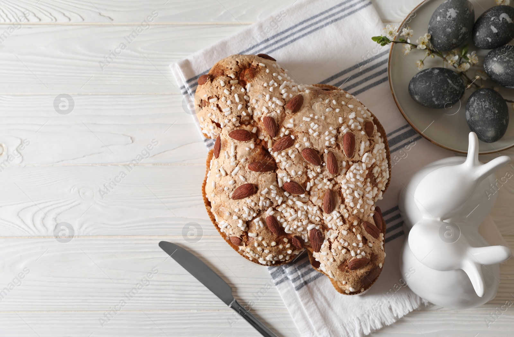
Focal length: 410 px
Input: Are the camera and the speckled gray egg at 436,88 separated by more than 9.9 inches?
Output: yes
Input: Are the camera and the flowering branch at 431,52 separated by more than 40 inches?
Output: no
Input: Are the camera and the surface at 199,19 separated by more than 42 inches?
Output: no
